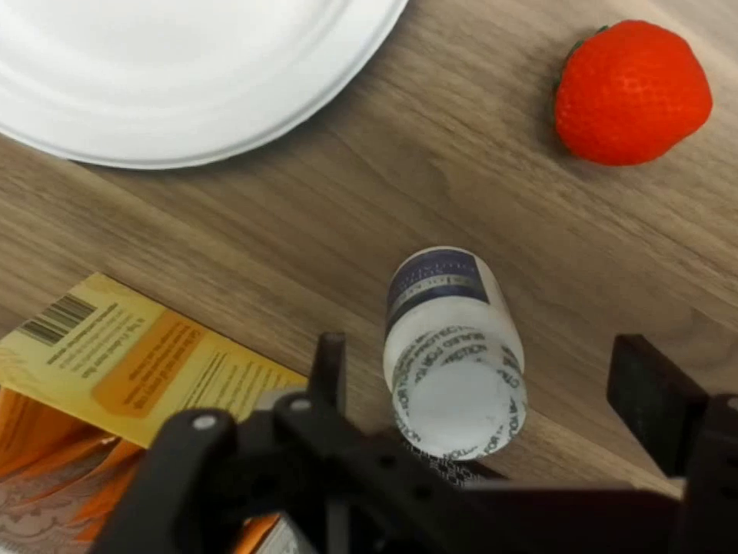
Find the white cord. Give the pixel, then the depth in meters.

I can't answer that: there isn't a white cord in the photo.

